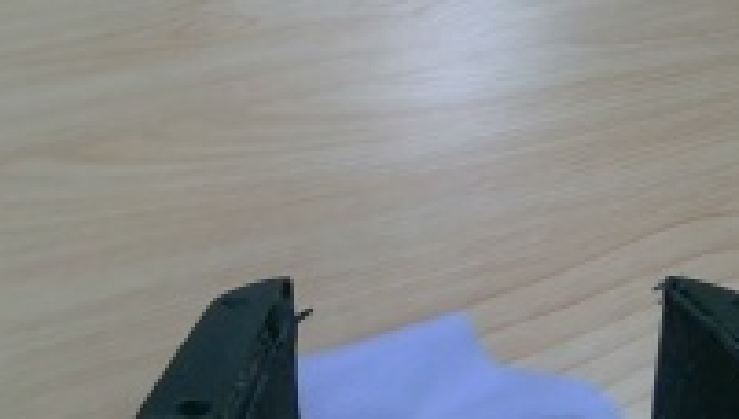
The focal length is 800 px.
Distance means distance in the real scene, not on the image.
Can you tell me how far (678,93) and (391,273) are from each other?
146 millimetres

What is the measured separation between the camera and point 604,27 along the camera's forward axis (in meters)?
0.332

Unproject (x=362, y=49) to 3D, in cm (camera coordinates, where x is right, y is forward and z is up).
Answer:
(-0.2, 30.9, 6.0)

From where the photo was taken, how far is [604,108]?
297mm

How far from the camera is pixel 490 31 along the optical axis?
32.5 centimetres

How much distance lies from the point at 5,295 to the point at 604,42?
23.9 centimetres

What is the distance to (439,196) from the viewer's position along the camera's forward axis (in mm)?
260

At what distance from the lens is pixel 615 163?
0.908 ft

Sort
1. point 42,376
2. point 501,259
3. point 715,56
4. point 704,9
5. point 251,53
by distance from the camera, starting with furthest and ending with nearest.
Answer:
point 704,9
point 715,56
point 251,53
point 501,259
point 42,376

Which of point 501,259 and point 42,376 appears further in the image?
point 501,259

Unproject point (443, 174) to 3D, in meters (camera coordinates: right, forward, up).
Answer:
(0.025, 0.267, 0.011)

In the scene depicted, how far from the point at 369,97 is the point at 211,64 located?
0.192 feet

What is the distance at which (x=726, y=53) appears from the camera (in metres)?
0.327

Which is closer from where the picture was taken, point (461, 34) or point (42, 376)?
point (42, 376)

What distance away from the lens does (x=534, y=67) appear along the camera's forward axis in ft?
1.020

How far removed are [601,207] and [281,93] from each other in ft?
0.384

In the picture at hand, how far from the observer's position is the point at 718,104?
0.304 metres

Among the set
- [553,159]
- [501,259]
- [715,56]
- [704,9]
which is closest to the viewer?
[501,259]

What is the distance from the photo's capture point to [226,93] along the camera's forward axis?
285mm

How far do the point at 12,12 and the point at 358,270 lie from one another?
17.2 centimetres

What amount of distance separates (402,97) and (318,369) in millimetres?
123

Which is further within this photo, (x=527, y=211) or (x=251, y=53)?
(x=251, y=53)

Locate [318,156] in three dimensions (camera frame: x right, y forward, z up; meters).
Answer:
(-0.017, 0.268, 0.017)
